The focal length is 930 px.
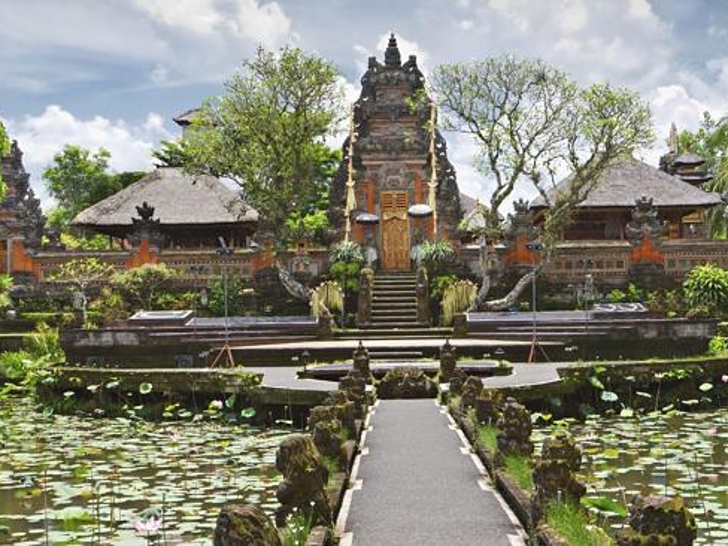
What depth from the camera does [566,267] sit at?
29.9 metres

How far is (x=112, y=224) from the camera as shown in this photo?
37059mm

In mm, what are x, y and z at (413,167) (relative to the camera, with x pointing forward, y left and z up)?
(32752, -1758, 3699)

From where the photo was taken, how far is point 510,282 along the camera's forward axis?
29300 millimetres

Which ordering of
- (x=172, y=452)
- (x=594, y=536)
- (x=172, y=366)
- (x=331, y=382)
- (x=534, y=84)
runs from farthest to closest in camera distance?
(x=534, y=84), (x=172, y=366), (x=331, y=382), (x=172, y=452), (x=594, y=536)

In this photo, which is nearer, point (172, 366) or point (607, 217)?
point (172, 366)

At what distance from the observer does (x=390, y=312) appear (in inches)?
1057

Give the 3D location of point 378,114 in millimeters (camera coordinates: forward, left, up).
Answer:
(34059, -519, 5805)

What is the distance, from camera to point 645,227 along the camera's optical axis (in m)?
30.1

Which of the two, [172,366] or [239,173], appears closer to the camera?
[172,366]

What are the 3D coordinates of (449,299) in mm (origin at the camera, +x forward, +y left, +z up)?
(26439, -2437, -741)

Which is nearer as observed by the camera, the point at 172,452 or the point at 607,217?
the point at 172,452

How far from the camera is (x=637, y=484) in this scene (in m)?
9.59

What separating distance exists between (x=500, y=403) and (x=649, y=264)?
64.1 ft

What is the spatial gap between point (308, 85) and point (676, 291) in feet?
43.4

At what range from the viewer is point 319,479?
7317mm

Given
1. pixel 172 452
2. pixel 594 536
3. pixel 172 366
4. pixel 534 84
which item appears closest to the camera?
pixel 594 536

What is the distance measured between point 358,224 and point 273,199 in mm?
3366

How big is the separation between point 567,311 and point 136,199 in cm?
2005

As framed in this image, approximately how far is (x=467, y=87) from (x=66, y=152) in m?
34.2

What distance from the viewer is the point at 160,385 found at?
16.4 meters

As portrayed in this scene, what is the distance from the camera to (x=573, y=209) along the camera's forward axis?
3030cm

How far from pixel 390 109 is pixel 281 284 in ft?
27.9
